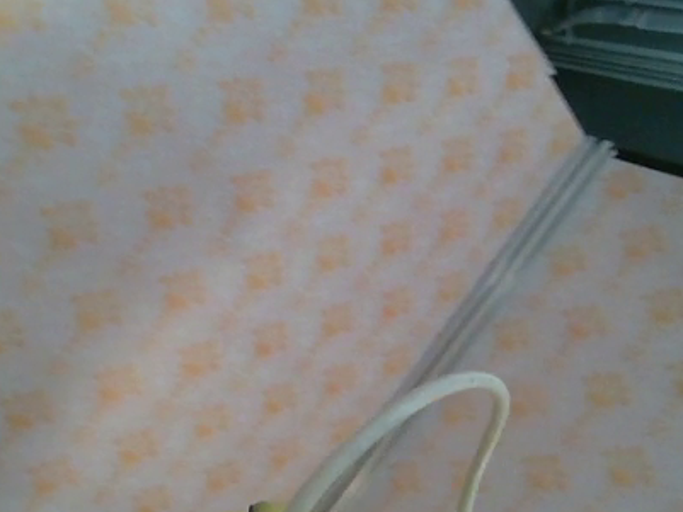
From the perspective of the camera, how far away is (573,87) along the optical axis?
3.875 metres

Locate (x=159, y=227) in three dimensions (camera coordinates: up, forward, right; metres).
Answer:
(0.028, 0.635, -0.177)

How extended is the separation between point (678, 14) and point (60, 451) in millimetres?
3174

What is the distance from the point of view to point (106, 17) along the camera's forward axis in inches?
21.02

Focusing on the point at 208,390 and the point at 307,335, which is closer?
the point at 208,390

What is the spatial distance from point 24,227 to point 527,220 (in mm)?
681

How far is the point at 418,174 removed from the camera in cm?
82.3

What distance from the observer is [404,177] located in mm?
812

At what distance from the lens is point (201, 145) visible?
2.070 ft

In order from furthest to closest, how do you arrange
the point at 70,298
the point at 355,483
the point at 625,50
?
1. the point at 625,50
2. the point at 355,483
3. the point at 70,298

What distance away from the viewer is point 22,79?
1.673 ft

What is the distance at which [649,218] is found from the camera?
90.6 cm

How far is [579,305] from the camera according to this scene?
90.6 centimetres

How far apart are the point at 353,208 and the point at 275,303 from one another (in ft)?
0.463

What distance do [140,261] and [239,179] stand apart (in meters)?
0.128

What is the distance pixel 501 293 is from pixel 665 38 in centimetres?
281.0

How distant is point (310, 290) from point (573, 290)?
0.362m

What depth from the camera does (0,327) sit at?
571 millimetres

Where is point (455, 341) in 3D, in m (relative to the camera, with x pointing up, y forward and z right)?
(-0.119, 0.949, 0.155)

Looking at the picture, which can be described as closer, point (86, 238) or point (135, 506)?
point (86, 238)

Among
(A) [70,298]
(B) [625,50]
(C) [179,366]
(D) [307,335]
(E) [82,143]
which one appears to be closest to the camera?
(E) [82,143]

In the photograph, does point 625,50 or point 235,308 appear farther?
point 625,50

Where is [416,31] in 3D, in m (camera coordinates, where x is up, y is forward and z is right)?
(0.237, 0.740, 0.077)
